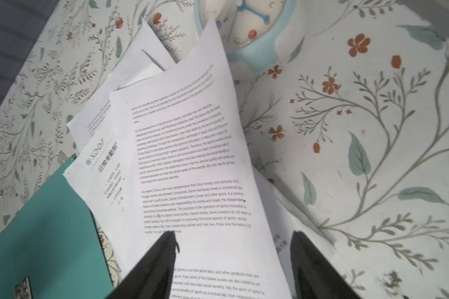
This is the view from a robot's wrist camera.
> For alignment with the files at pixel (195, 156), what lateral step should the arm take, in cm?
4.0 to the left
> how much further does the gripper need to advance to be level with the files at pixel (195, 156)
In cm, please. Leave out the unit.
11.6
